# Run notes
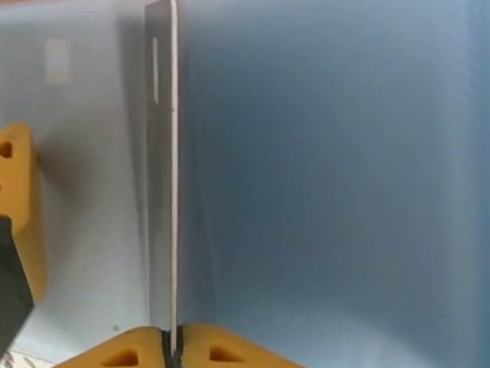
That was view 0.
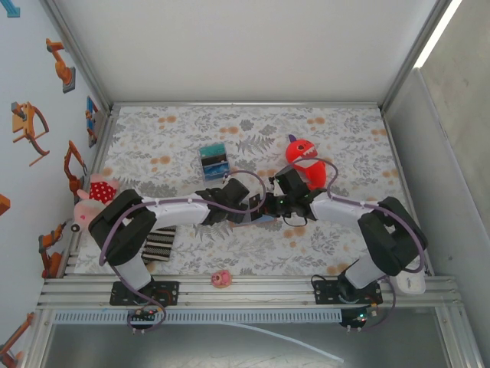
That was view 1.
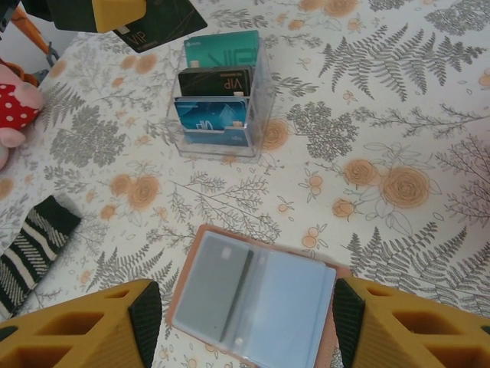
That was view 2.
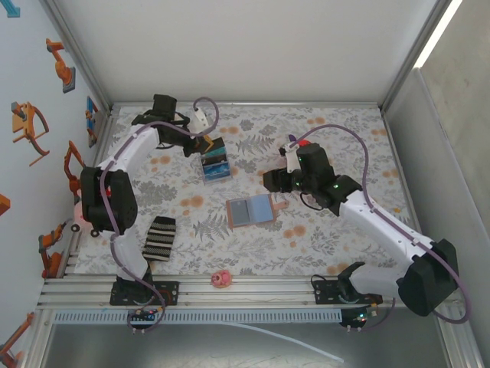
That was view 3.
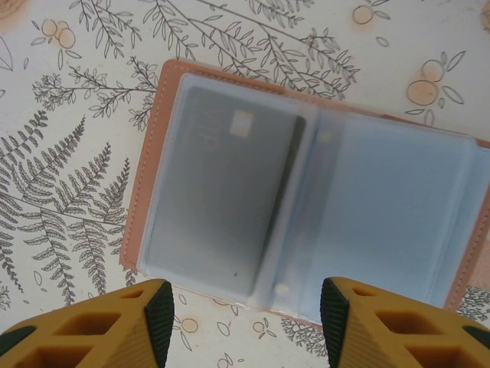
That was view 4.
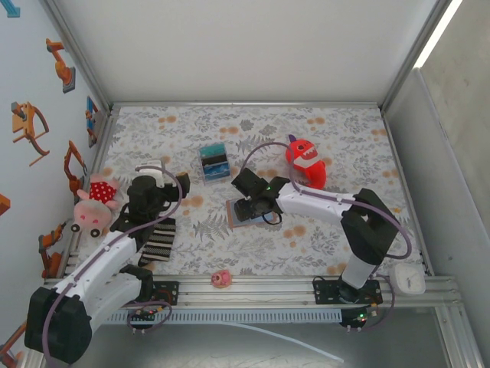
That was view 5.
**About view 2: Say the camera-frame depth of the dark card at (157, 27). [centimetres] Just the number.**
24.6

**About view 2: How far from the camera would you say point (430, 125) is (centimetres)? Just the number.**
28.3

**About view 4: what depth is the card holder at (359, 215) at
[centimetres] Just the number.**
13.1

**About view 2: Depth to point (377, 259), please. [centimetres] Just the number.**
25.7

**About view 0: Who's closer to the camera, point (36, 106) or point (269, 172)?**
point (269, 172)

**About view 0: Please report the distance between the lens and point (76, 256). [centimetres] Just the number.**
14.7

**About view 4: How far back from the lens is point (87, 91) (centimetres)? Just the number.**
15.0

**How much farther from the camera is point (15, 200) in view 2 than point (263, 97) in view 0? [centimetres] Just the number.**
34.8

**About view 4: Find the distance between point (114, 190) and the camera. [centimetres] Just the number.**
15.4

